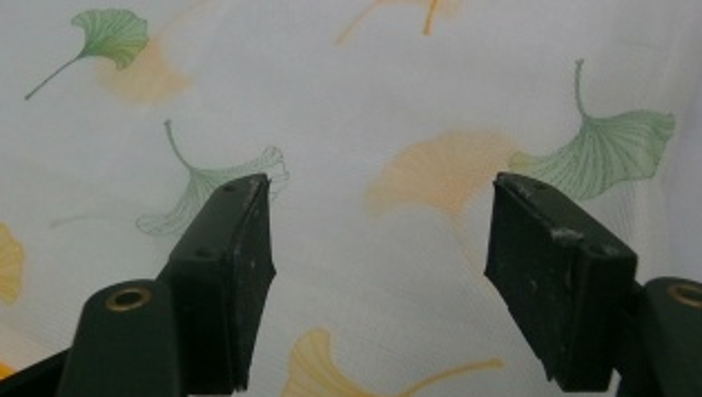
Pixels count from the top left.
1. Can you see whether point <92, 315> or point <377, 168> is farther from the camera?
Point <377, 168>.
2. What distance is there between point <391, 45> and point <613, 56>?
Roughly 3.4 inches.
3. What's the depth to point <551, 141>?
Roughly 6.7 inches.
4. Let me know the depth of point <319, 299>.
Roughly 6.1 inches.
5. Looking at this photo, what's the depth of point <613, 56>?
Roughly 7.1 inches.
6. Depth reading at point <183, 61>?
Roughly 8.4 inches.
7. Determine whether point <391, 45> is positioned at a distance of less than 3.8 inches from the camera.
No.
